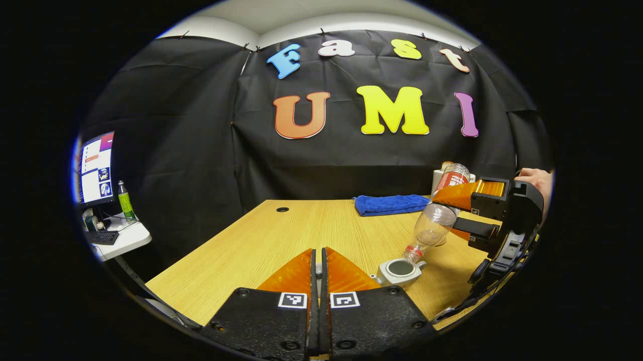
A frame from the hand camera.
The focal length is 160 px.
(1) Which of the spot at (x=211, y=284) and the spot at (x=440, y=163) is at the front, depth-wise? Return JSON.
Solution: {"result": "spot at (x=211, y=284)"}
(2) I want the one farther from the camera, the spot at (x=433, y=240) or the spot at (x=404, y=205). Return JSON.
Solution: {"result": "spot at (x=404, y=205)"}
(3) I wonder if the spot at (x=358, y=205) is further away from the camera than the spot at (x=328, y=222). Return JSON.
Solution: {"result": true}
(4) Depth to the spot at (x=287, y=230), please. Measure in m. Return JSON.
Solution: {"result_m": 0.450}
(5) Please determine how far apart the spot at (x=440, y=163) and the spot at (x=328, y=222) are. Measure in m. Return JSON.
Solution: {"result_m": 0.644}
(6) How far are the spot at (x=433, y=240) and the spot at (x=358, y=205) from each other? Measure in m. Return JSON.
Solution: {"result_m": 0.425}
